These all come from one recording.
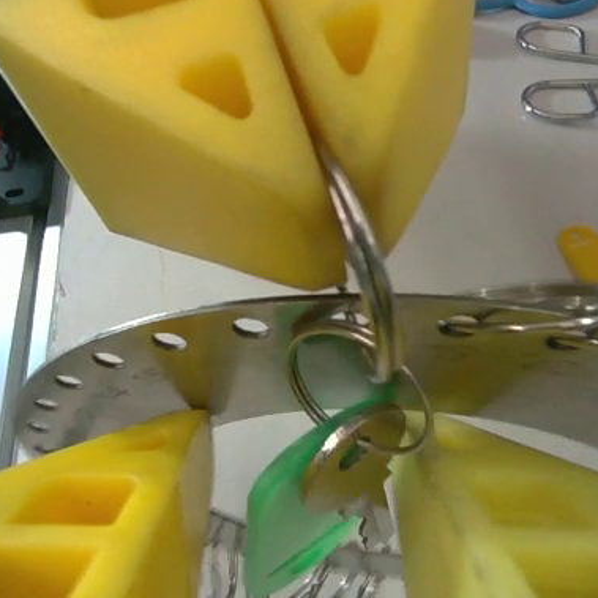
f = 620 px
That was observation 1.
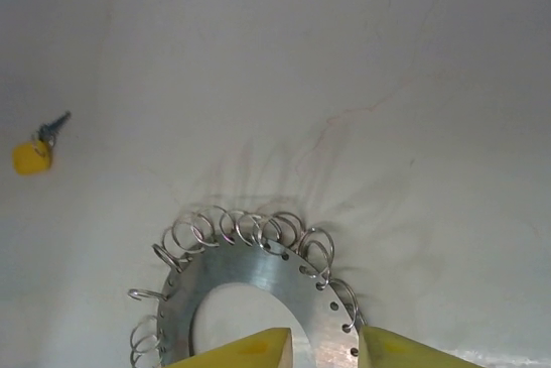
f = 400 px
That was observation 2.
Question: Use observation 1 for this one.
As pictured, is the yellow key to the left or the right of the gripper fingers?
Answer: right

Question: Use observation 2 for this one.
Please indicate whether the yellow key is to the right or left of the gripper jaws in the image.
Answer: left

